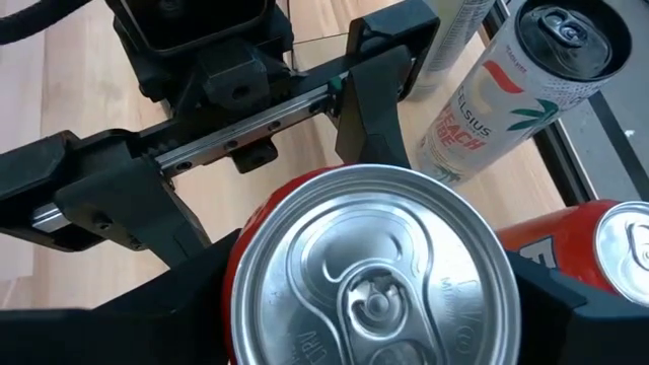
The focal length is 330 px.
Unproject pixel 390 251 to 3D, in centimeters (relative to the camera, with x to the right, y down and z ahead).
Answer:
(1.4, 1.4, 6.8)

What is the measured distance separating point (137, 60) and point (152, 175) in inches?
1.61

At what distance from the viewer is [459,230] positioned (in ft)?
0.229

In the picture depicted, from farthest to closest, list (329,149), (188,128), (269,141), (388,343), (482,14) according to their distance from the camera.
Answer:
(329,149) > (482,14) > (269,141) > (188,128) > (388,343)

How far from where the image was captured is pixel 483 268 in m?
0.068

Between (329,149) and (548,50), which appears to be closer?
(548,50)

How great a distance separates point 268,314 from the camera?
0.208 ft

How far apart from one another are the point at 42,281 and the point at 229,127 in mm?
304

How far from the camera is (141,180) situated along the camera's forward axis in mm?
104

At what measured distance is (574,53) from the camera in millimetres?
158

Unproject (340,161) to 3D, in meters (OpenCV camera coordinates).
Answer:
(0.017, -0.023, 0.335)

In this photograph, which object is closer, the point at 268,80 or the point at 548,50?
the point at 268,80

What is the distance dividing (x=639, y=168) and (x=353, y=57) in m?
1.677

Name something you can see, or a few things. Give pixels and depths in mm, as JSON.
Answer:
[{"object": "can", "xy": [369, 274], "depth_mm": 66}]

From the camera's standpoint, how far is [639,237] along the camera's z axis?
164 mm

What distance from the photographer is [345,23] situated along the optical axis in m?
0.403

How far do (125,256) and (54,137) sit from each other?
9.68 inches

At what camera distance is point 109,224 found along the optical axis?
0.356ft
